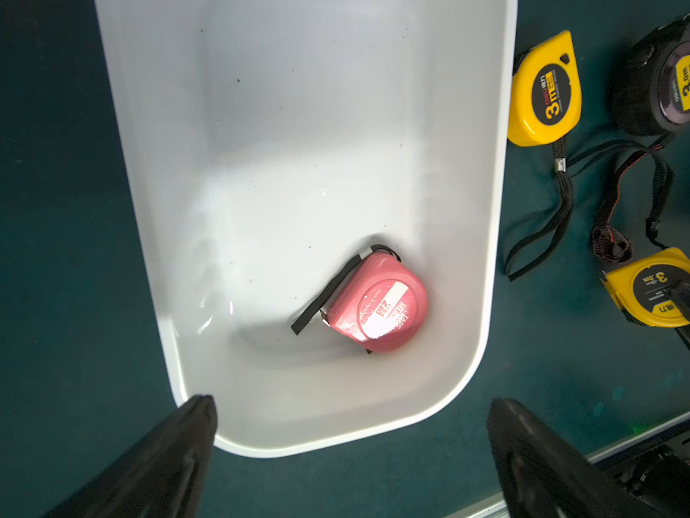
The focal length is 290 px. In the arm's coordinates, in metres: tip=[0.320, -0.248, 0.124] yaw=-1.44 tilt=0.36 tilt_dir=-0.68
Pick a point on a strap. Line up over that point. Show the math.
Strap: pixel (318, 303)
Going straight down, the gripper lands at: (311, 293)
Error right in the picture ≈ 0.004 m
Error up in the picture ≈ -0.006 m
Picture right, in the arm's axes = (cos(yaw), sin(yaw)) = (cos(-1.44), sin(-1.44)) = (0.130, -0.991)
Picture up, in the arm's axes = (-sin(yaw), cos(yaw)) = (0.991, 0.130)
Move = error right × picture right + error up × picture up = 0.004 × (0.130, -0.991) + (-0.006) × (0.991, 0.130) = (-0.005, -0.005) m
Goal = tip + move = (0.320, -0.248) + (-0.005, -0.005) = (0.315, -0.253) m
Length of the move = √((-0.005)² + (-0.005)²) = 0.007 m
Lined up before moving (within 0.02 m)? 0.007 < 0.02, so yes
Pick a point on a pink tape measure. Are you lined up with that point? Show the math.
Pink tape measure: pixel (376, 311)
Going straight down, the gripper lands at: (311, 293)
Error right in the picture ≈ 0.040 m
Error up in the picture ≈ -0.008 m
Picture right, in the arm's axes = (cos(yaw), sin(yaw)) = (cos(-1.44), sin(-1.44)) = (0.130, -0.991)
Picture up, in the arm's axes = (-sin(yaw), cos(yaw)) = (0.991, 0.130)
Move = error right × picture right + error up × picture up = 0.040 × (0.130, -0.991) + (-0.008) × (0.991, 0.130) = (-0.003, -0.041) m
Goal = tip + move = (0.320, -0.248) + (-0.003, -0.041) = (0.317, -0.289) m
Length of the move = √((-0.003)² + (-0.041)²) = 0.041 m
Lined up (within 0.02 m)? 0.041 ≥ 0.02, so no
